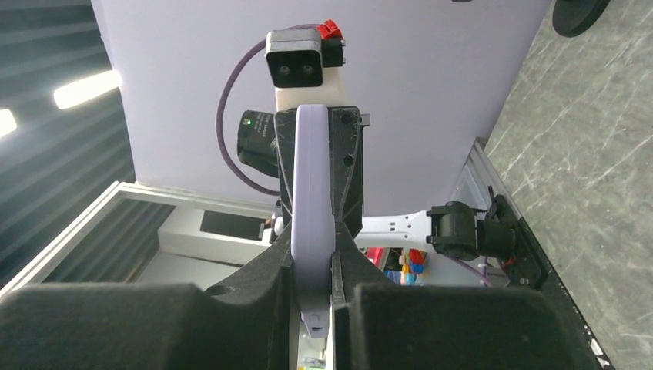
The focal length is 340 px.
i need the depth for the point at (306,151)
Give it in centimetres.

Close to 12.2 cm.

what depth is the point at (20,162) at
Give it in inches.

The depth is 82.9 in.

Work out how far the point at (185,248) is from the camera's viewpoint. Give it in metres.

About 3.582 m from the camera.

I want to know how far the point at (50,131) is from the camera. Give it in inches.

It's 89.9 in away.

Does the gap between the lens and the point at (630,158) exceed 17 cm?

Yes

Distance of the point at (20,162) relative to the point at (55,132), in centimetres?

Close to 31.4 cm.

